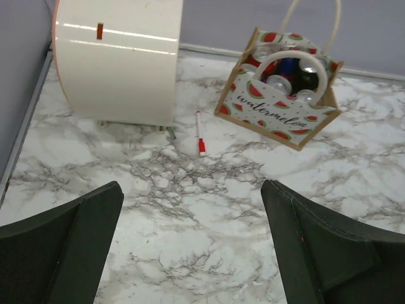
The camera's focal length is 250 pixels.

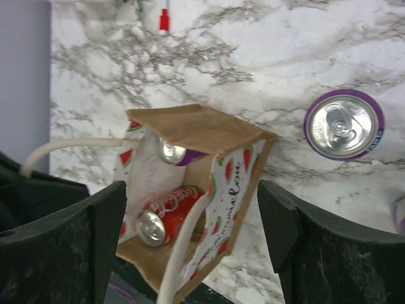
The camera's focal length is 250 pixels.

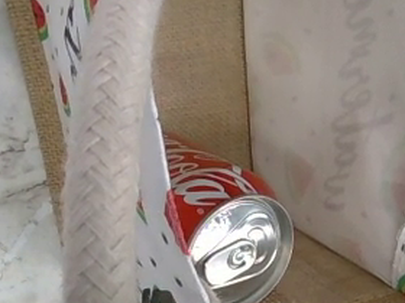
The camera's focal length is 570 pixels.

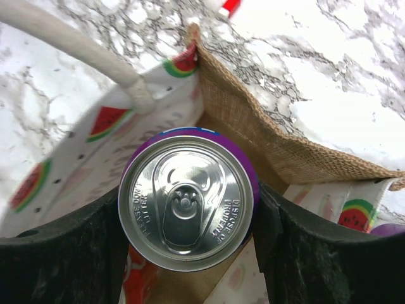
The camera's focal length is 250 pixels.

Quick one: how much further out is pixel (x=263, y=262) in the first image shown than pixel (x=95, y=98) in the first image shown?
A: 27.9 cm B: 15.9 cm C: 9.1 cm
C
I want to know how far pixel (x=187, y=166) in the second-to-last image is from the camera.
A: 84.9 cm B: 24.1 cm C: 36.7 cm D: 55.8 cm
B
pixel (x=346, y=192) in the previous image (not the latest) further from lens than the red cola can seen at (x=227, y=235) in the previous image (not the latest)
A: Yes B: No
A
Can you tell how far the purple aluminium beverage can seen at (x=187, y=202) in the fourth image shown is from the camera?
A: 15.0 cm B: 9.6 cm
B
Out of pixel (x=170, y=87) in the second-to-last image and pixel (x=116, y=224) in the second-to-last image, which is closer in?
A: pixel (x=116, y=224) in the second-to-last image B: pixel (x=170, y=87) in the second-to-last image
A
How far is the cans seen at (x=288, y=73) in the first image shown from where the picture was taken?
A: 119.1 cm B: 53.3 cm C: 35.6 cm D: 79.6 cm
B
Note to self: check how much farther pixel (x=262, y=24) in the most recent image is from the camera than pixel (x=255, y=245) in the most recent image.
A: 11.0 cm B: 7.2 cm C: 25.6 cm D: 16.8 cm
D
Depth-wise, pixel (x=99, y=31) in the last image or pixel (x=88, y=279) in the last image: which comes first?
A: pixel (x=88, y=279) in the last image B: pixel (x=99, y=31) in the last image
A
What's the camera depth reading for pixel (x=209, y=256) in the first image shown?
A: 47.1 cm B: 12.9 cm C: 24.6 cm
A
